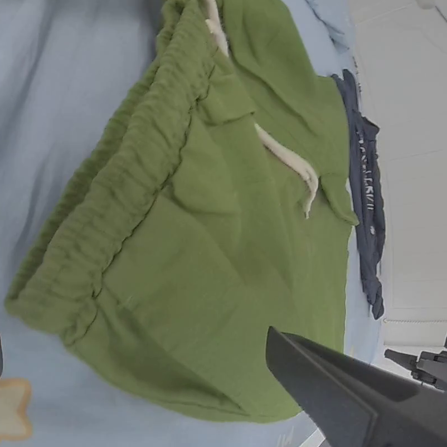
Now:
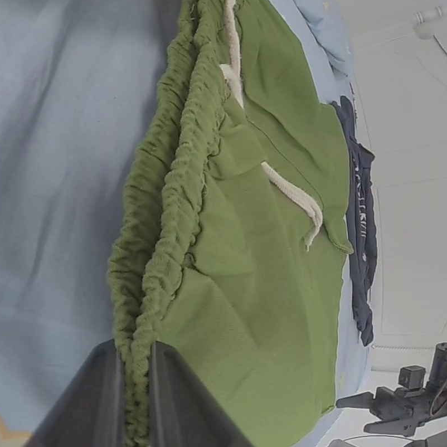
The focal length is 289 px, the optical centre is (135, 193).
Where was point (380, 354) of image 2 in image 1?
[394, 327]
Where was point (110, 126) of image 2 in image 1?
[95, 98]
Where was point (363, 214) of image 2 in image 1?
[370, 187]
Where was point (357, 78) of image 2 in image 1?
[359, 51]
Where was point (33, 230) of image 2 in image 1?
[26, 190]
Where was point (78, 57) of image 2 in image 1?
[63, 37]
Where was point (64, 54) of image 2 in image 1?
[50, 35]
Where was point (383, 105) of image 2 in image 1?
[388, 78]
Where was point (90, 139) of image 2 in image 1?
[76, 109]
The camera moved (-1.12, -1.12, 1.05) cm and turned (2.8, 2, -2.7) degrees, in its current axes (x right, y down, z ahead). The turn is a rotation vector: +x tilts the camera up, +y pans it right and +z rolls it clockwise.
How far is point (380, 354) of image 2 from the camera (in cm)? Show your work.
Same point in image 1: (394, 327)
Lens distortion: too large to triangulate
Estimated depth: about 65.1 cm
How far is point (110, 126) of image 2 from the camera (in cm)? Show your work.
Same point in image 1: (95, 98)
Lens distortion: small
Corrected for the turn = (95, 98) rotated by (-2.8, -2, 2.7) degrees = (89, 111)
Disparity in x = 89 - 110 = -21 px
Pixels from centre = 89 - 135 = -46 px
Depth = (focal length * move right - pixels from centre * move ahead) / disparity = (289 * (-1.12) - (-46) * 1.05) / (-21) = (-323.68 - (-48.3)) / (-21) = -275.38 / (-21) = 13.1 cm
